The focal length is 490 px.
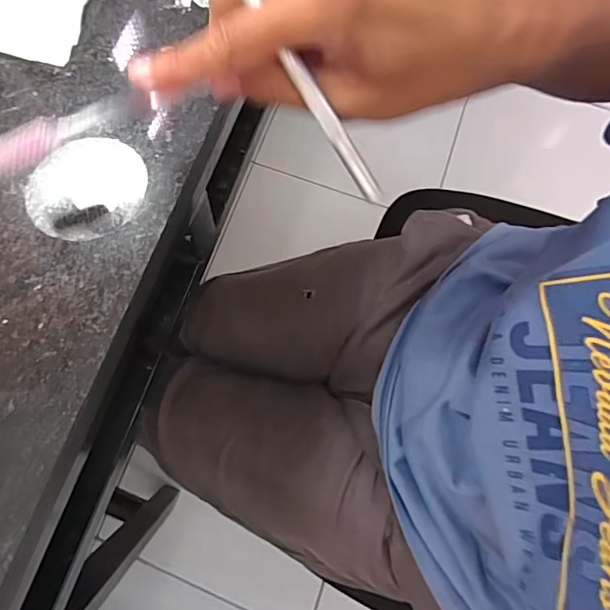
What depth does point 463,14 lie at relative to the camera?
0.631ft

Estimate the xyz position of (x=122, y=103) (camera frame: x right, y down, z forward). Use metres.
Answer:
(-0.100, -0.111, 0.241)

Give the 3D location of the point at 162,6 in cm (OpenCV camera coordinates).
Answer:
(-8.3, -17.4, 25.3)

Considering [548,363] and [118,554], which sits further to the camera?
[118,554]

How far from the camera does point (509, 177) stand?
2.097 feet

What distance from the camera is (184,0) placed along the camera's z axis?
255mm

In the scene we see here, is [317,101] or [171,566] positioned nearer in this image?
[317,101]

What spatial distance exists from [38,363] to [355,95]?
18.6cm

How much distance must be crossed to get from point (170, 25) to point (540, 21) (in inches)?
7.29

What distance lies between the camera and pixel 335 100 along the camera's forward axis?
20.2cm

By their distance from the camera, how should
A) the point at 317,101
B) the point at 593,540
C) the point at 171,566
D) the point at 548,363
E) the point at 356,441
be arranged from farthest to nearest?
the point at 171,566
the point at 356,441
the point at 548,363
the point at 593,540
the point at 317,101

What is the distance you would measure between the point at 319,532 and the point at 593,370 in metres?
0.27

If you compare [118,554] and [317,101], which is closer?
[317,101]

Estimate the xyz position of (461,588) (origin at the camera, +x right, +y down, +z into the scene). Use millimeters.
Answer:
(108, 203, 409)

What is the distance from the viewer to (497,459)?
34.0 cm

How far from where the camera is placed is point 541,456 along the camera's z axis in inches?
12.69

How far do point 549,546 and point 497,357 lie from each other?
10.4cm

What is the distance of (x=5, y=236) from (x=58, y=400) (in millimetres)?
86

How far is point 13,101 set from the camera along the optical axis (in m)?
0.23

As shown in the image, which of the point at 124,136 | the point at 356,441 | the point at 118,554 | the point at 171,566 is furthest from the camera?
the point at 171,566

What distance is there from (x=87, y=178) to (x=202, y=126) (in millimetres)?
66

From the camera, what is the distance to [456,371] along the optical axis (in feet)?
1.24

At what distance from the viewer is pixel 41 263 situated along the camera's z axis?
0.22 meters
